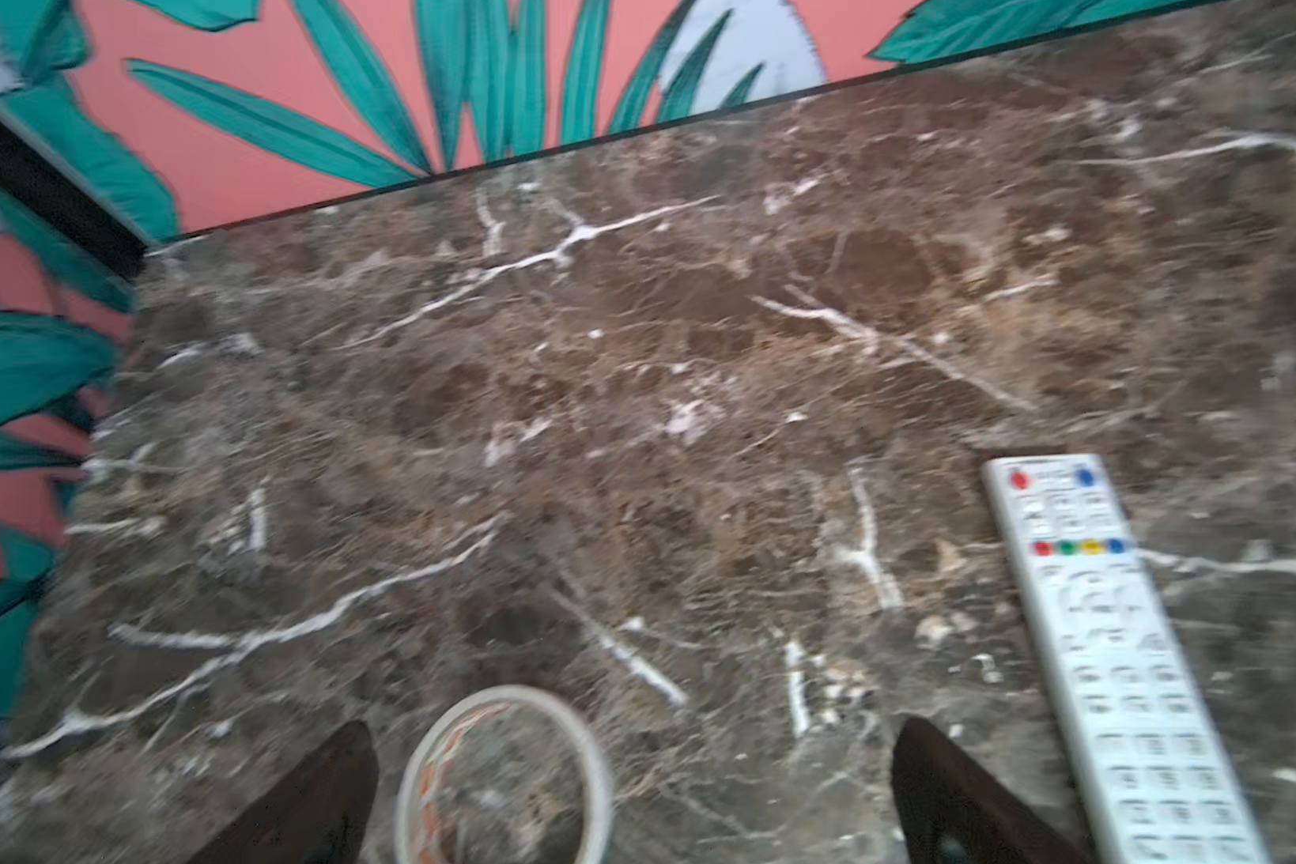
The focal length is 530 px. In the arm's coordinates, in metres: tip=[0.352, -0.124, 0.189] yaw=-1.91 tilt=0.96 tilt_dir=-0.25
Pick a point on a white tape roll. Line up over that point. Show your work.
White tape roll: at (503, 807)
Going straight down, the gripper lands at: (672, 747)
Error right in the picture ≈ -0.080 m
Error up in the picture ≈ -0.022 m
Picture right, in the arm's axes = (cos(yaw), sin(yaw)) = (cos(-1.91), sin(-1.91)) = (-0.333, -0.943)
Picture up, in the arm's axes = (-sin(yaw), cos(yaw)) = (0.943, -0.333)
Move = error right × picture right + error up × picture up = -0.080 × (-0.333, -0.943) + (-0.022) × (0.943, -0.333) = (0.006, 0.083) m
New position = tip + move = (0.352, -0.124) + (0.006, 0.083) = (0.358, -0.041) m
Length of the move = √(0.006² + 0.083²) = 0.083 m
Lined up to begin with (within 0.02 m)? 0.083 ≥ 0.02, so no
